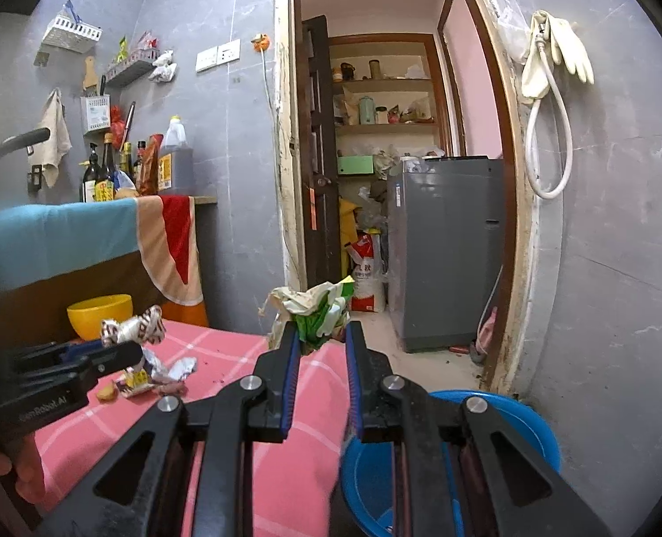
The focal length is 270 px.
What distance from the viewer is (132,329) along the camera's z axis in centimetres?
15.8

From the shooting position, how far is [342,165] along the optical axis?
1.725m

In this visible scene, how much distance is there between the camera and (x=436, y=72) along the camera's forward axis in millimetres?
1520

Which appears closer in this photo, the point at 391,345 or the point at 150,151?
the point at 150,151

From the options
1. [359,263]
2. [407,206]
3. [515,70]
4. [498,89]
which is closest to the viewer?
[515,70]

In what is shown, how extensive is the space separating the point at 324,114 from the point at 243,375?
1.507 meters

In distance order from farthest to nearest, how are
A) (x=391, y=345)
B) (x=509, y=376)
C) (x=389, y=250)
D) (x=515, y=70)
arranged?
(x=389, y=250)
(x=391, y=345)
(x=509, y=376)
(x=515, y=70)

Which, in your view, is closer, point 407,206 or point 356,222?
point 407,206

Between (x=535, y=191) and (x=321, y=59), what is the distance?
147.5 cm

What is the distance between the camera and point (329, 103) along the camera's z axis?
4.587ft

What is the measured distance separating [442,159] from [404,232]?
0.343m

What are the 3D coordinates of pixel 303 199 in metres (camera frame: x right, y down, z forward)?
(-0.082, -0.204, 0.783)

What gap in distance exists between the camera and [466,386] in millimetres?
897

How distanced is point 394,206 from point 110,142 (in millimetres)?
1211

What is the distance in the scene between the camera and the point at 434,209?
101.3 centimetres

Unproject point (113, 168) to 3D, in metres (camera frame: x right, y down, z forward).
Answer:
(-0.686, -0.317, 0.612)

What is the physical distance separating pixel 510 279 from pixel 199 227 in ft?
3.305

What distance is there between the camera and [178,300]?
0.603 m

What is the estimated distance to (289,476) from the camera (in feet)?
0.527

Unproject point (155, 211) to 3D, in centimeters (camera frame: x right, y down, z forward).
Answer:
(-38.7, -12.5, 50.4)

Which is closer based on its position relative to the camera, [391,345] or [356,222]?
[391,345]

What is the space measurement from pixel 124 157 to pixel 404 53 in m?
2.113

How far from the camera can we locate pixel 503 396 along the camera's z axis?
0.307m
